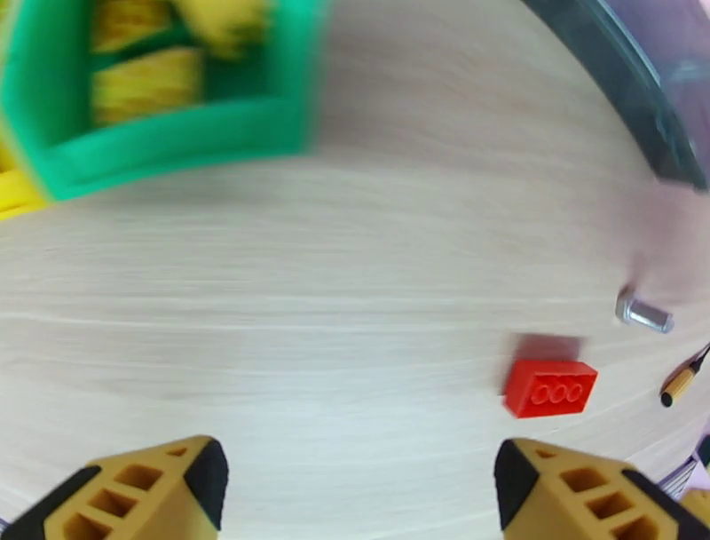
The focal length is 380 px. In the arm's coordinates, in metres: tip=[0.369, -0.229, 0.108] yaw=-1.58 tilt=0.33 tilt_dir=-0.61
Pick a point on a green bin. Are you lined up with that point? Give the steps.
Green bin: pixel (178, 138)
Where the gripper would land: (322, 332)
Gap right in the image ≈ -0.058 m
Gap up in the image ≈ 0.090 m
Image right, in the arm's axes = (cos(yaw), sin(yaw)) = (cos(-1.58), sin(-1.58)) = (-0.009, -1.000)
Image up, in the arm's axes = (-sin(yaw), cos(yaw)) = (1.000, -0.009)
Move = gap right × image right + gap up × image up = -0.058 × (-0.009, -1.000) + 0.090 × (1.000, -0.009) = (0.091, 0.057) m
Target = tip + move = (0.369, -0.229) + (0.091, 0.057) = (0.460, -0.172) m
Distance to move = √(0.091² + 0.057²) = 0.107 m
Lined up (within 0.02 m)? 0.107 ≥ 0.02, so no
